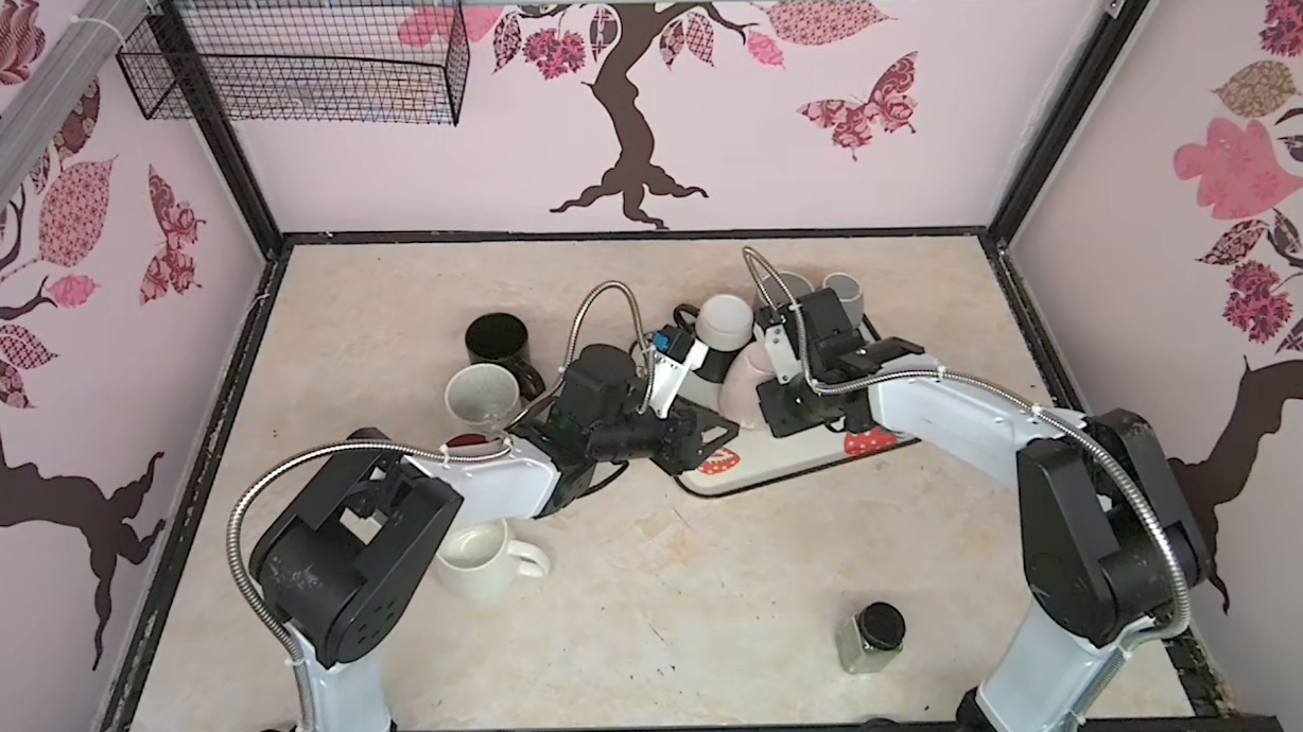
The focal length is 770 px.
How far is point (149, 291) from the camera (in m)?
0.947
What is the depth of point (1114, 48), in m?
0.995
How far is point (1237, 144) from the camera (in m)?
0.825
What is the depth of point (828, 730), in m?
0.791
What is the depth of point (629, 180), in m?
1.206
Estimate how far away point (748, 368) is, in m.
0.952
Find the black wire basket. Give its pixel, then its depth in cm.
(260, 38), 96.2 cm
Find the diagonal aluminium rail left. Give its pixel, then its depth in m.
(126, 2), 0.845 m
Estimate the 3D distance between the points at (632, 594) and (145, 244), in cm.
73.2
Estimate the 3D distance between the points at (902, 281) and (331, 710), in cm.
96.4
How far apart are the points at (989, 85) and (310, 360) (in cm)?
105.2
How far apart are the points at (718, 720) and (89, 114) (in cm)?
93.0
